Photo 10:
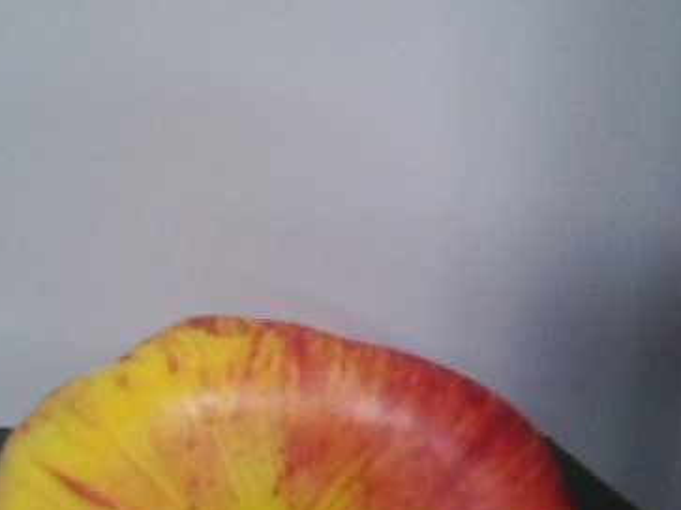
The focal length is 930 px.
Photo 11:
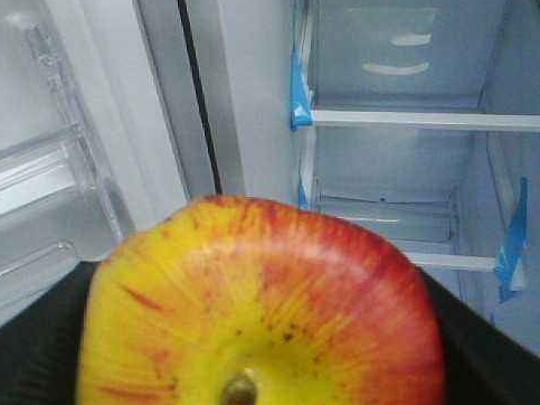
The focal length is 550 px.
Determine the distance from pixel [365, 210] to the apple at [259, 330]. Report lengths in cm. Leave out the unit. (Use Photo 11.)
111.2
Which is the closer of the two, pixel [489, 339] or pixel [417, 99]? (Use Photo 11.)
pixel [489, 339]
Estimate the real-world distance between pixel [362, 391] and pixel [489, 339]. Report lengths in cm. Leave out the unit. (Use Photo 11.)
2.6
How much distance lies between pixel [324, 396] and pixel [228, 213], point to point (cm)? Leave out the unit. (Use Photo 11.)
3.5
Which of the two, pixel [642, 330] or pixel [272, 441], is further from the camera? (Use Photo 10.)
pixel [642, 330]
